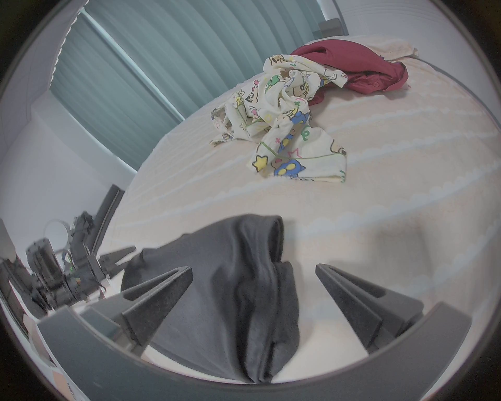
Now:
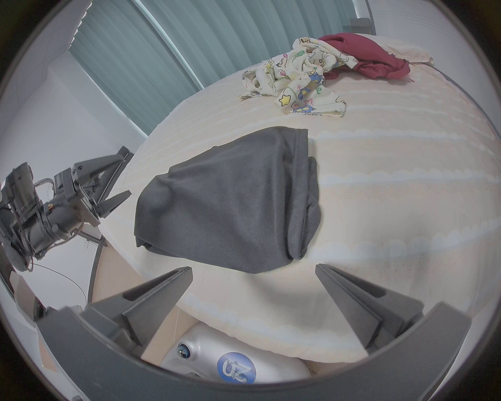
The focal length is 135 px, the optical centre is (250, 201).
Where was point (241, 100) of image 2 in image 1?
[214, 146]
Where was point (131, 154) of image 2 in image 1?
[122, 193]
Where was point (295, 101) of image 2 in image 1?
[275, 157]
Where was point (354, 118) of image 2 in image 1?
[360, 182]
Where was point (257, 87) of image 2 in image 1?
[228, 129]
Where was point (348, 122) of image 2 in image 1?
[353, 193]
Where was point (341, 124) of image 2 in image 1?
[344, 199]
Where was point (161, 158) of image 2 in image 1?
[141, 219]
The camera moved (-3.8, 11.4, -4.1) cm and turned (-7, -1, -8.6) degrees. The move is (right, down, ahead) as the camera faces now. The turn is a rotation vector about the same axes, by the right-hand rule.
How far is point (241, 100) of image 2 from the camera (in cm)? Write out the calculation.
In image 1: (214, 146)
Lens distortion: too large to triangulate
Estimated depth ≈ 36.7 cm
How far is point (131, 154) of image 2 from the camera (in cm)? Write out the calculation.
In image 1: (122, 193)
Lens distortion: too large to triangulate
Estimated depth ≈ 179.5 cm
